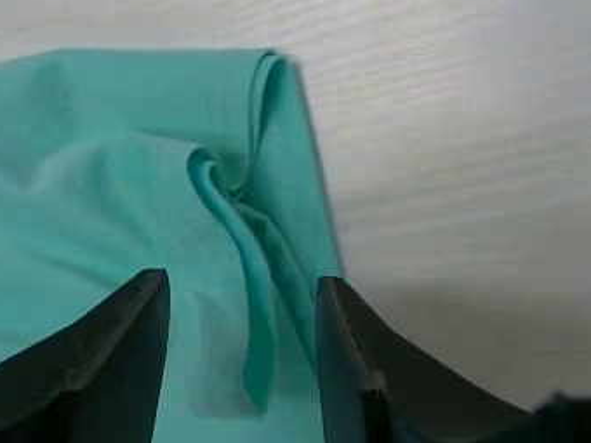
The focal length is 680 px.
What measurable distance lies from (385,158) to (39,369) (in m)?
0.12

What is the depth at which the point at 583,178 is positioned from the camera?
0.18 metres

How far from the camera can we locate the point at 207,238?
0.669 ft

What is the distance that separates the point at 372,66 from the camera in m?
0.19

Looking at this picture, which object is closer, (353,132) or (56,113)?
(353,132)

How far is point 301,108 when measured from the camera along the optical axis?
196mm

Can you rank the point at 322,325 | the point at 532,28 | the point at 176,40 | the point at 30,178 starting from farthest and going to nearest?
the point at 30,178 > the point at 176,40 > the point at 532,28 > the point at 322,325

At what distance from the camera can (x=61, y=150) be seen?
0.22 metres

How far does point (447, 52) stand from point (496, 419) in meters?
0.13

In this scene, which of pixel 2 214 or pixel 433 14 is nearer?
pixel 433 14

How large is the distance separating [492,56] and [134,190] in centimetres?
11.2

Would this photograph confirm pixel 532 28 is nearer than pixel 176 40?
Yes

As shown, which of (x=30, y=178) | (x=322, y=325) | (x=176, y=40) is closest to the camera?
(x=322, y=325)

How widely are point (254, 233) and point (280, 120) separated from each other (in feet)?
0.11

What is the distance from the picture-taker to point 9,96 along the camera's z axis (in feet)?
0.74

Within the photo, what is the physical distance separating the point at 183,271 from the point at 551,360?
0.360 ft

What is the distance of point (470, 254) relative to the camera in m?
0.19

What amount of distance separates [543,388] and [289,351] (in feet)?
0.24

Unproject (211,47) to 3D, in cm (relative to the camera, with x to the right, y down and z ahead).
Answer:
(-2.5, -5.2, 20.2)

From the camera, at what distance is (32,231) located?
229mm

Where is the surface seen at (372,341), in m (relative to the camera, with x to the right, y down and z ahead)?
(0.012, 0.018, 0.106)

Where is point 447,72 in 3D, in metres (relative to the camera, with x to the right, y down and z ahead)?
(0.041, -0.040, 0.183)

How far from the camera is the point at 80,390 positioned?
0.273 ft
